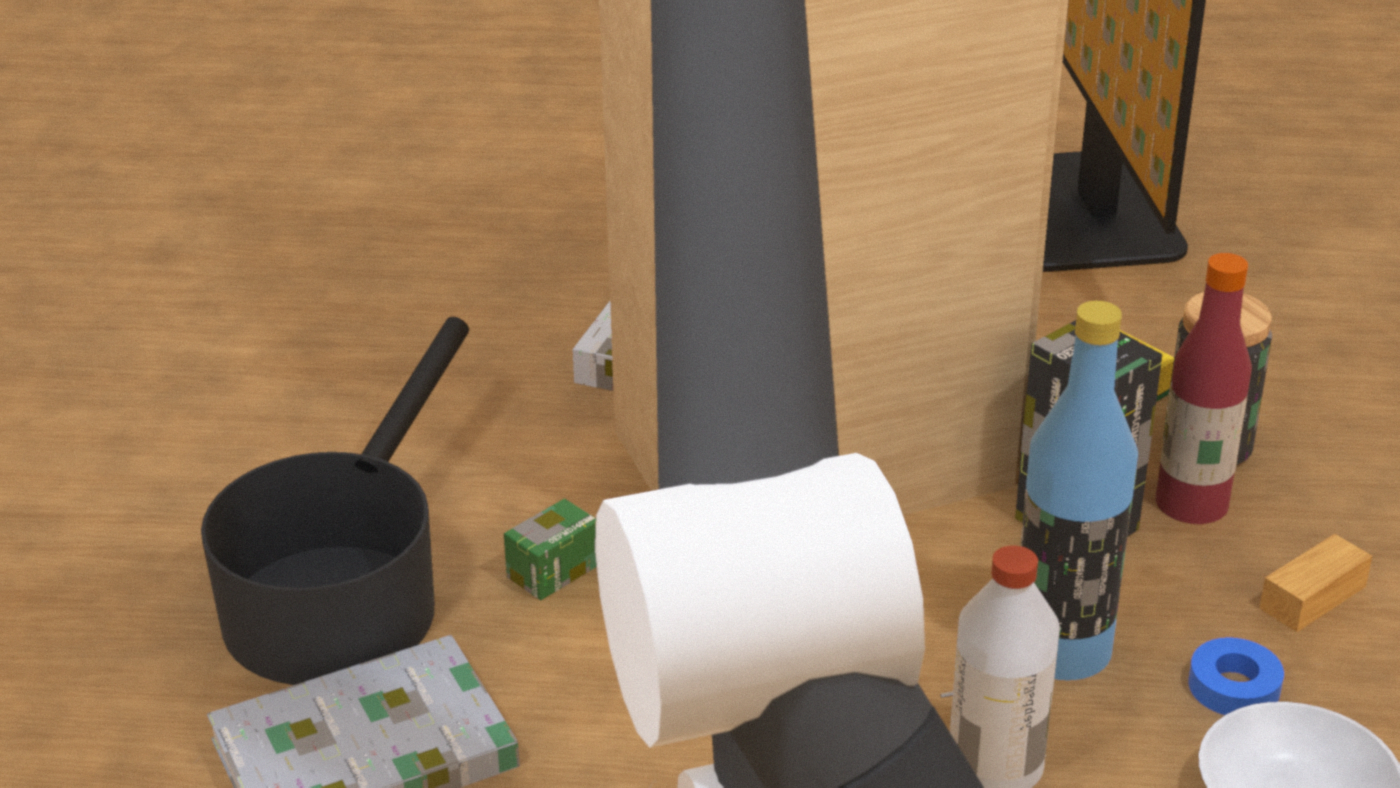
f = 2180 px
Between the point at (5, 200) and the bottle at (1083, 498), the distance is 1.24 meters.
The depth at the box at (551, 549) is 1.69 meters.
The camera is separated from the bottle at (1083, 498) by 1.53 meters.
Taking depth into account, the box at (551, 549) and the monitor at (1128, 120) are 0.70 meters apart.
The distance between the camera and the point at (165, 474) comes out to 1.85 meters.
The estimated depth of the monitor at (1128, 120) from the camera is 2.00 meters.
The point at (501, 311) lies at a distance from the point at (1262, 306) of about 0.70 meters.
